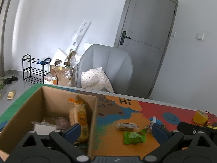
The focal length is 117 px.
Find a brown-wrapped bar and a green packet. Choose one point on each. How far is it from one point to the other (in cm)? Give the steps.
Brown-wrapped bar: pixel (126, 126), depth: about 33.8 cm
Green packet: pixel (133, 138), depth: about 29.6 cm
Difference across the image: about 2.6 cm
Depth difference = 33.8 - 29.6 = 4.2 cm
Distance = sqrt(difference across the image^2 + depth difference^2) = sqrt(2.6^2 + 4.2^2) = 4.9 cm
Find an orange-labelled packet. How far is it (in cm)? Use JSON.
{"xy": [80, 117], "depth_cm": 24.0}
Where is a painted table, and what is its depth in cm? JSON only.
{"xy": [149, 108], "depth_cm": 50.4}
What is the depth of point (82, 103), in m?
0.27
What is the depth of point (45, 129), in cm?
19.8
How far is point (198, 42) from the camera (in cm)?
96.6
